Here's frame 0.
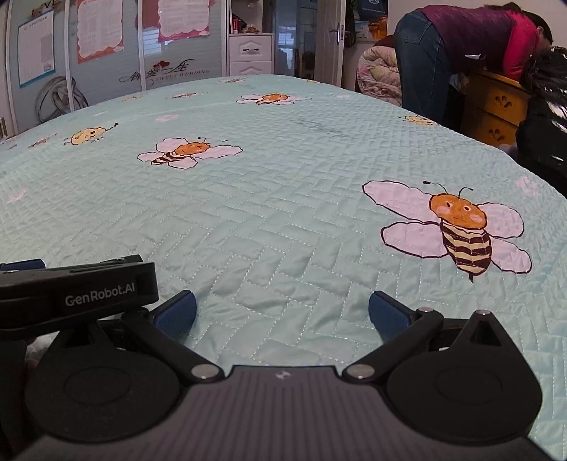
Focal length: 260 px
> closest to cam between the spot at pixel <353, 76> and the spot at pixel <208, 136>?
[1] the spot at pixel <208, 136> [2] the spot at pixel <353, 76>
1
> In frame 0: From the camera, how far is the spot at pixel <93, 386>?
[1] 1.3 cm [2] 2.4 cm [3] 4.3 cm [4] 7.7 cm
3
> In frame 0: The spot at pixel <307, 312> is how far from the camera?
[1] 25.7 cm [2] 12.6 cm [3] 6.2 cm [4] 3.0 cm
2
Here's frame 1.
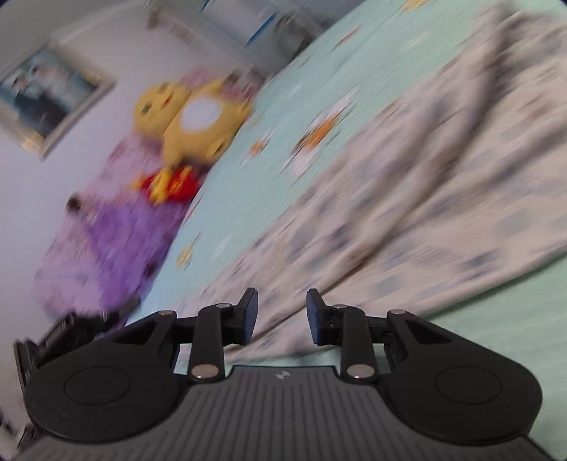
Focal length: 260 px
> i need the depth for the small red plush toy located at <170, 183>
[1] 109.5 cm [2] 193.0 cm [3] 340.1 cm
1
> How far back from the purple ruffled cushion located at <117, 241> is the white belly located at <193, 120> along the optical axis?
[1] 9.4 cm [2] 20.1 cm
2
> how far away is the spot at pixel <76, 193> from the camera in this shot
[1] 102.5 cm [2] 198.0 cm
1
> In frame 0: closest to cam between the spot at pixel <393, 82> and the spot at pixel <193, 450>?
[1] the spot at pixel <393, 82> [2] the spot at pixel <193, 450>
2
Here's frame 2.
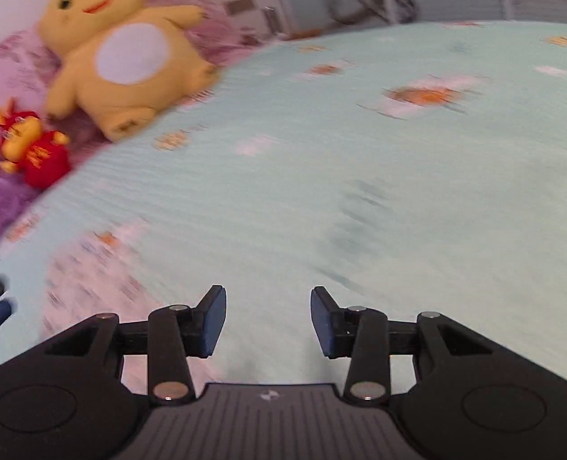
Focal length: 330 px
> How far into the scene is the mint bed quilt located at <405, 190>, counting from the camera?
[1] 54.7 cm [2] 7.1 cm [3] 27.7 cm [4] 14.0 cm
3
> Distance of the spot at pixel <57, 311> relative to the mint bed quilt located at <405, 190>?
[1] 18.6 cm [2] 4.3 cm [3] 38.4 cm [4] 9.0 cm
3
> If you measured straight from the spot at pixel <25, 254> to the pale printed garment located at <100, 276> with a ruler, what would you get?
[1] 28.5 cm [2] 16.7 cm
1
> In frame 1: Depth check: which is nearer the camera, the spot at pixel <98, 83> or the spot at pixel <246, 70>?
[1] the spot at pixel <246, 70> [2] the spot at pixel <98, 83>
2
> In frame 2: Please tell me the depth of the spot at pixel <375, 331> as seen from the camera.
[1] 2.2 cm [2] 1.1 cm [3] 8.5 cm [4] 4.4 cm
3
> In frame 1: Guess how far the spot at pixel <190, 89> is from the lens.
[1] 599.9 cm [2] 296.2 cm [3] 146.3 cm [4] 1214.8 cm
3
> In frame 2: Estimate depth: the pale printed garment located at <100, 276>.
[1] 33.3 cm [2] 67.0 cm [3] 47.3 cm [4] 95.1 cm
1
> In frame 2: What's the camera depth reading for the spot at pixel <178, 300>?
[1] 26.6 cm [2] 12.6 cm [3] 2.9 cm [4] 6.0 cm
1
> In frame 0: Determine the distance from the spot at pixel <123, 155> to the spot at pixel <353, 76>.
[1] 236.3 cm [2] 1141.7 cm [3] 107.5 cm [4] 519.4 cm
1
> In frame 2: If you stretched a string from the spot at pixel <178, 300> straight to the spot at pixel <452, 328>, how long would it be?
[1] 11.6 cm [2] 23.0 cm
2
